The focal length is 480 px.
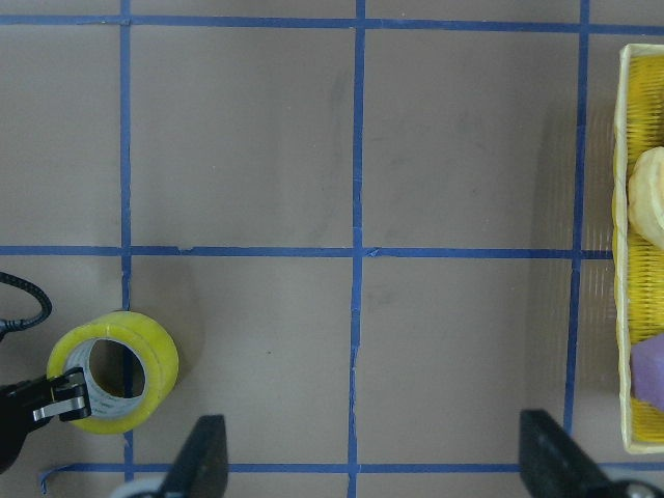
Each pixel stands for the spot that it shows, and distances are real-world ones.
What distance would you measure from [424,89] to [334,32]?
110 mm

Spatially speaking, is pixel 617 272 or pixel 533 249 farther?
pixel 533 249

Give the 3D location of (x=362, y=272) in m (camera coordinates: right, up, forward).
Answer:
(0.031, -0.023, 0.513)

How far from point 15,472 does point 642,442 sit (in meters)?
0.66

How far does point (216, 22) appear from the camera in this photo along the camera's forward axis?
0.49 metres

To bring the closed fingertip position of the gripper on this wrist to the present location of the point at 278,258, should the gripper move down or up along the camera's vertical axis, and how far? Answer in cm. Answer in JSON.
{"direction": "up", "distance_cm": 4.9}

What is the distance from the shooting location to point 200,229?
19.95 inches

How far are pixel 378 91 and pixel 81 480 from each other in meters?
0.53

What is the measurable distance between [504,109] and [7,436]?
0.54m

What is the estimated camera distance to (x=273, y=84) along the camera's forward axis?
0.50m

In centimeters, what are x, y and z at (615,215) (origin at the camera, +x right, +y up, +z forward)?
(28.0, 3.5, 47.7)

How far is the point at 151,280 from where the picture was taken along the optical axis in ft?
1.67

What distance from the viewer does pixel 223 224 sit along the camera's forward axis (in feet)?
1.66

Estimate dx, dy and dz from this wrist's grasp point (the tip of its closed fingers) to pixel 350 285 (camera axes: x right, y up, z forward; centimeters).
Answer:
(0.6, 2.0, 35.4)

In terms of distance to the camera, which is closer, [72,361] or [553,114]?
[72,361]

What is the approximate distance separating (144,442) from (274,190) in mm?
308

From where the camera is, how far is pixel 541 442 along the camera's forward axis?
13.0 centimetres

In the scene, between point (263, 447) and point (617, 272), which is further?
point (263, 447)

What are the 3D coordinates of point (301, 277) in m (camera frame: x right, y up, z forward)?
(-0.034, -0.029, 0.512)

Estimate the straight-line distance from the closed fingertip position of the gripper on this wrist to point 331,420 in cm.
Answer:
38.6

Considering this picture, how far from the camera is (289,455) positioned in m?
0.53

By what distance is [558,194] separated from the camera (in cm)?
51.2

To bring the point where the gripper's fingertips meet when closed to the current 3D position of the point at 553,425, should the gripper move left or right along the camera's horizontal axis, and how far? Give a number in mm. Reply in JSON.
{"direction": "right", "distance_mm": 48}

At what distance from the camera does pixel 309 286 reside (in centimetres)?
51.3

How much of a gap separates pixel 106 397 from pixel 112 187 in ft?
0.72
